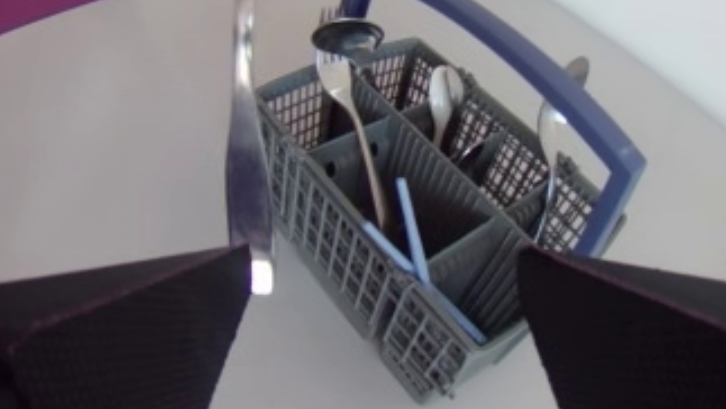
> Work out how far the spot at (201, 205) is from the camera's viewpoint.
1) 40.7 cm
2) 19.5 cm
1) 40.7 cm
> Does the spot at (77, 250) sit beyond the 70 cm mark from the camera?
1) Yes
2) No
2) No
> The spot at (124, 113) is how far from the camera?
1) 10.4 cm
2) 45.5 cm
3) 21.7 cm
2) 45.5 cm
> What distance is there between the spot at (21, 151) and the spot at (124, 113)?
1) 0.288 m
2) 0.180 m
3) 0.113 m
3) 0.113 m
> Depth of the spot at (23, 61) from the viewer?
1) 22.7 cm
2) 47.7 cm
2) 47.7 cm
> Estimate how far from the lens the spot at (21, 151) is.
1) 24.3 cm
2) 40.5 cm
2) 40.5 cm
